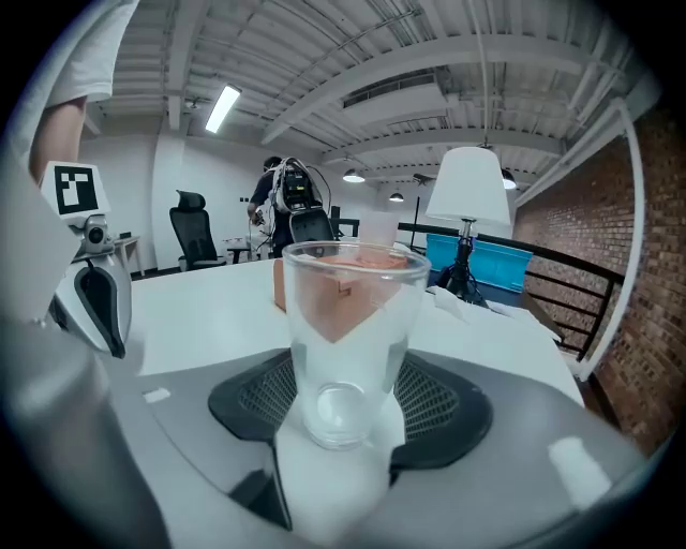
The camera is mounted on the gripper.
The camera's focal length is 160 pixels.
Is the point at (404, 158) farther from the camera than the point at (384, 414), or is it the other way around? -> the point at (404, 158)
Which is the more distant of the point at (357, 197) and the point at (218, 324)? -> the point at (357, 197)
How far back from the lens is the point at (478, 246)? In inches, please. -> roughly 19.6 inches
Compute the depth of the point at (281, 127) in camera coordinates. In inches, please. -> roughly 90.0 inches
